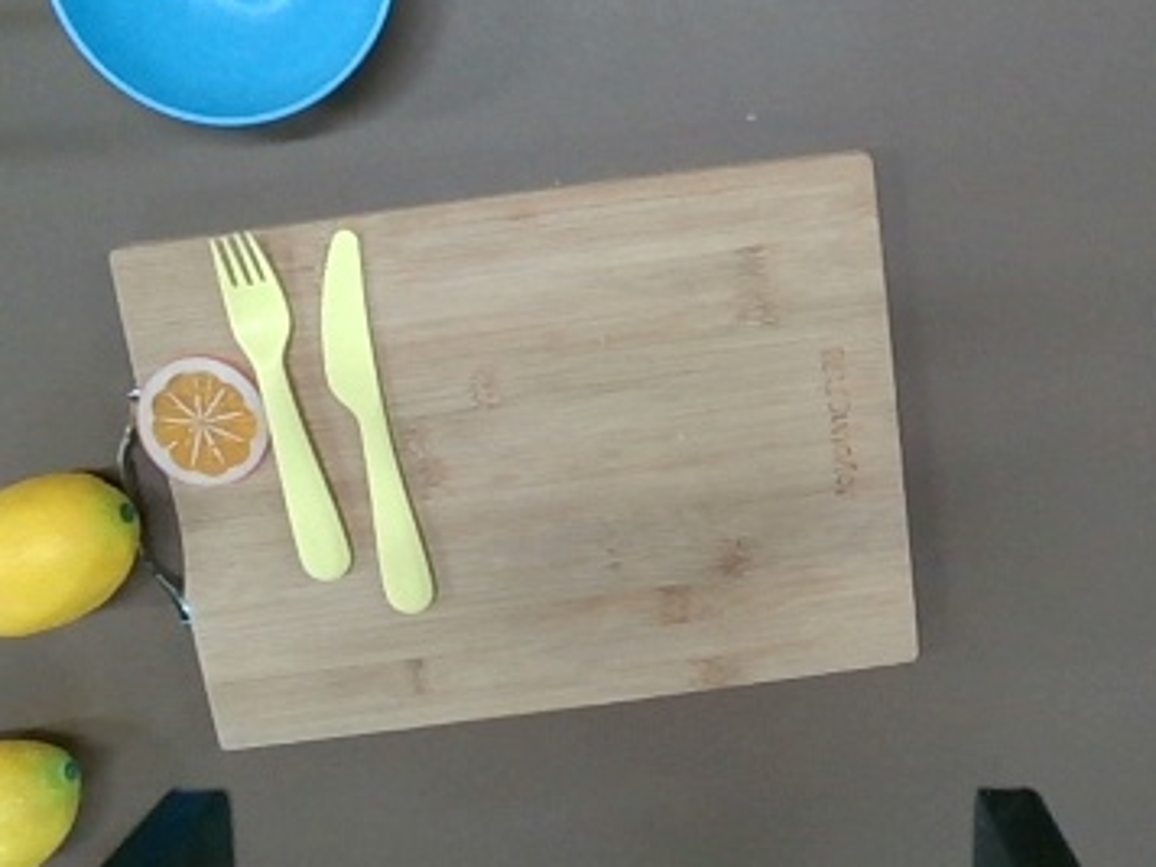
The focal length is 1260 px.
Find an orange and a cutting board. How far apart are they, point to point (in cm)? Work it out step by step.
Orange: pixel (202, 427), depth ≈ 54.8 cm
Cutting board: pixel (634, 375), depth ≈ 55.4 cm
Difference across the image ≈ 19.0 cm
Depth difference = 55.4 - 54.8 = 0.6 cm
Distance = sqrt(difference across the image^2 + depth difference^2) = sqrt(19.0^2 + 0.6^2) = 19.0 cm
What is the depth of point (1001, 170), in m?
0.554
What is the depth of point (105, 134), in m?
0.538
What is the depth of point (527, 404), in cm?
55.4
